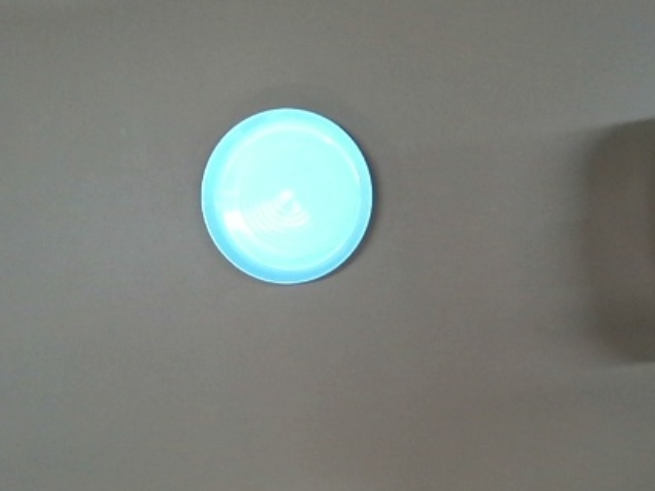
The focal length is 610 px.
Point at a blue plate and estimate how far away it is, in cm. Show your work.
Pixel: (286, 186)
Edges: (286, 110), (286, 283)
Apparent size = 283 − 110 = 173 px
Actual size ≈ 18.5 cm
Depth = focal length × actual size / apparent size = 610 × 18.5 / 173 = 65.2 cm
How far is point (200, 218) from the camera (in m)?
0.68
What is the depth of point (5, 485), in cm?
71.8
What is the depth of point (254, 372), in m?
0.69
